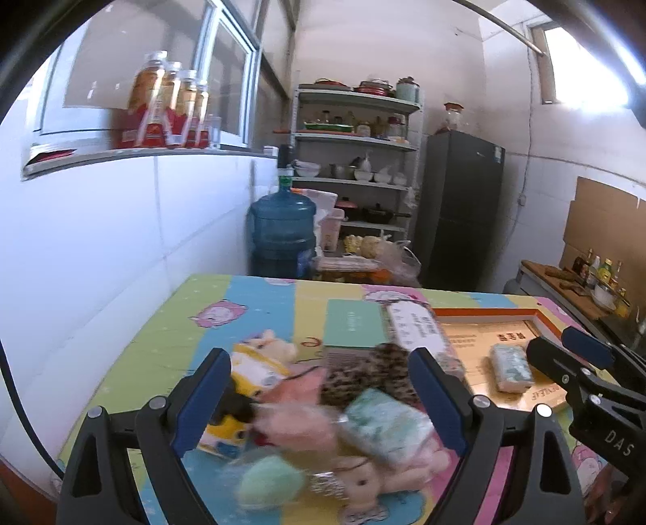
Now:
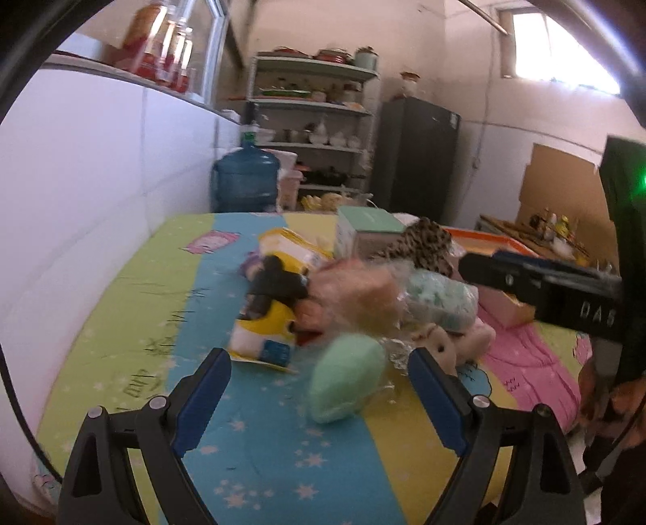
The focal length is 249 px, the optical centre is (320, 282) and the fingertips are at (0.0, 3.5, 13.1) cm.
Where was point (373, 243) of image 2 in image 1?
[343, 356]
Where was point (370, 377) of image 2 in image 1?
[282, 494]
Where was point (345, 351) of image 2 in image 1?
[265, 471]
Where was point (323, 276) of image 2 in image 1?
[268, 403]
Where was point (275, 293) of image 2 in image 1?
[228, 410]
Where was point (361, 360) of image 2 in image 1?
[276, 481]
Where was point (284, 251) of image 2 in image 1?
[241, 373]
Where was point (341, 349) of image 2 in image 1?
[261, 469]
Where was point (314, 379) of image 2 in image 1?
[243, 481]
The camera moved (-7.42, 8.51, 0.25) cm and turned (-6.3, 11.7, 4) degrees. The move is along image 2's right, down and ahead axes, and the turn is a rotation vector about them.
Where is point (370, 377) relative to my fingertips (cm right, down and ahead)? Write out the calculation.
Same point in image 1: (282, 494)
Lens distortion: too large to triangulate
Estimated depth ≈ 13.4 cm
Right of the camera ≈ 2.9 cm
Down from the camera ≈ 5.5 cm
From the fingertips = (right, down, depth) - fingertips = (2.9, 5.5, 13.4) - (0.0, 3.5, 13.1) = (2.9, 2.0, 0.3) cm
If I closed now, would that point be between the fingertips? no
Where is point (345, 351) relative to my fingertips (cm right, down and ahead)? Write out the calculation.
Same point in image 1: (265, 471)
Lens distortion: too large to triangulate
Estimated depth ≈ 13.9 cm
Right of the camera ≈ 1.5 cm
Down from the camera ≈ 4.0 cm
From the fingertips = (right, down, depth) - fingertips = (1.5, 4.0, 13.9) - (0.0, 3.5, 13.1) = (1.5, 0.5, 0.8) cm
If I closed now, would that point be between the fingertips? maybe
